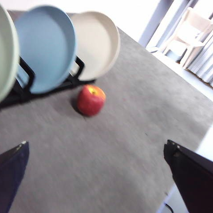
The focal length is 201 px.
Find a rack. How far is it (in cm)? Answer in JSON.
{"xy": [19, 95], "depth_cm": 45.1}
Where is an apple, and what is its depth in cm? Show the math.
Location: (91, 100)
Edges: (79, 91), (100, 110)
Apparent size = √((100 - 79)² + (110 - 91)²) = 28 px
Actual size ≈ 7.0 cm
Depth = focal length · actual size / apparent size = 201 · 7.0 / 28 = 50.2 cm
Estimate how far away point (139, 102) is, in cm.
66.0
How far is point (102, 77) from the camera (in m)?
0.675
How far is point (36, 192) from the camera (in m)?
0.342
